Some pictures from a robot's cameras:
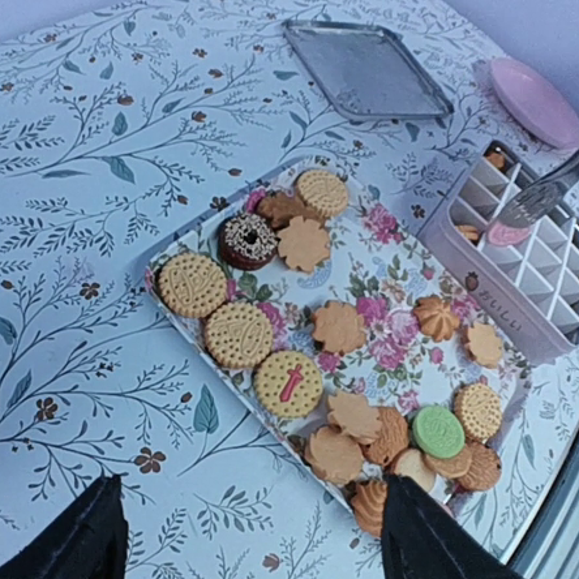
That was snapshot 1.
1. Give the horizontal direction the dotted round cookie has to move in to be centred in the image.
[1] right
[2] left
1
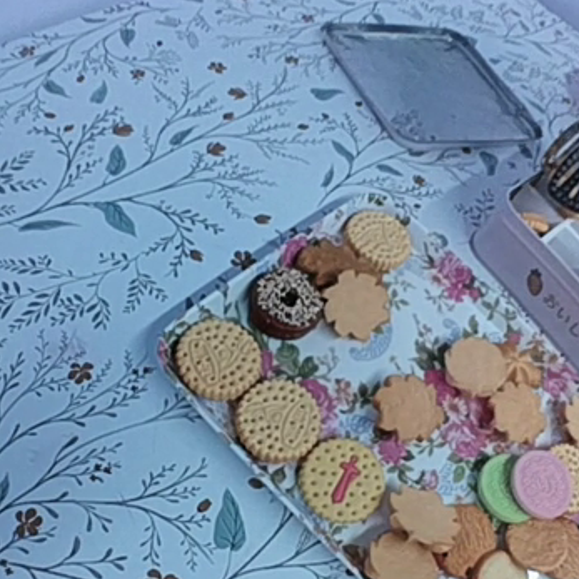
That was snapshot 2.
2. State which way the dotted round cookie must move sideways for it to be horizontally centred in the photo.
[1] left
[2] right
1
